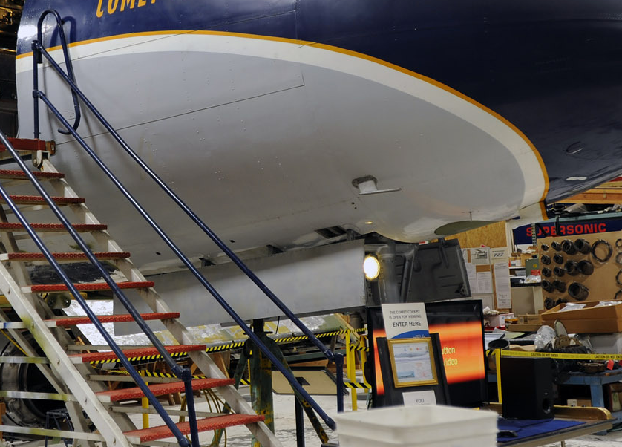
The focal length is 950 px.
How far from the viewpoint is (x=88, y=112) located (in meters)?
6.91

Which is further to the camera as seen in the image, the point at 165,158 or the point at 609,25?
the point at 165,158

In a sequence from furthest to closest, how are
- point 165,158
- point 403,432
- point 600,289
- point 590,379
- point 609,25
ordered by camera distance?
point 600,289 > point 590,379 > point 165,158 > point 609,25 > point 403,432

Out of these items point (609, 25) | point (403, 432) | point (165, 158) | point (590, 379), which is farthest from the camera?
point (590, 379)

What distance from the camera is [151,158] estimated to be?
22.2ft

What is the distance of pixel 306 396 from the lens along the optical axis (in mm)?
6005

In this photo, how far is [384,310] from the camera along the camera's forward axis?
6269mm

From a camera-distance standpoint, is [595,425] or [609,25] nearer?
[609,25]

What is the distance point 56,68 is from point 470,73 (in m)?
3.05

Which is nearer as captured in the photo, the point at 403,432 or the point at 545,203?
the point at 403,432

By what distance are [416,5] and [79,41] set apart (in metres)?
2.55

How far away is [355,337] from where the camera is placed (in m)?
12.6

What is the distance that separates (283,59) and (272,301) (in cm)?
172

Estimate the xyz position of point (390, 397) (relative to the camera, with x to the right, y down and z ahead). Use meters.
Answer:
(0.50, 1.12, 6.29)

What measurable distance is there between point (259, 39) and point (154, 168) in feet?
4.26

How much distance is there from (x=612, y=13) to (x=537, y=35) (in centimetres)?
43

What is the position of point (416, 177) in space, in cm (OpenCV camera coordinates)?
(68, -30, 626)

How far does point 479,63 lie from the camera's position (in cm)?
583

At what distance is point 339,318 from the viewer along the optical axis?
9.28 m

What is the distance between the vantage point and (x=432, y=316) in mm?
7208

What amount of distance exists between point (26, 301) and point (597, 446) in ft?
23.2

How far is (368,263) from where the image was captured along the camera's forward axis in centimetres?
656

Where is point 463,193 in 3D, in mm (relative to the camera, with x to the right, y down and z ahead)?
(1000, -203, 6415)
